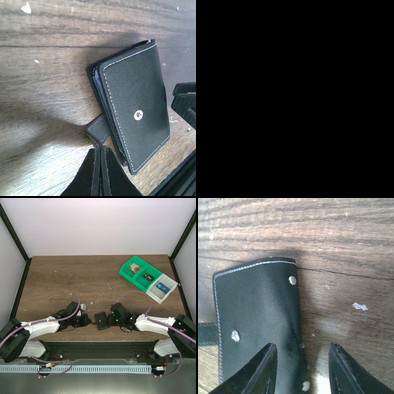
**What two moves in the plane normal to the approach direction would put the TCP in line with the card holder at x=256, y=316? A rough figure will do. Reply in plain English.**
For a straight-on approach to the card holder at x=256, y=316, shift the end effector 3 cm to the left and 1 cm up.

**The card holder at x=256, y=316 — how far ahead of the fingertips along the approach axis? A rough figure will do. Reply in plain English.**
The card holder at x=256, y=316 lies ahead of the gripper tips, along the gripper axis, by 2 cm.

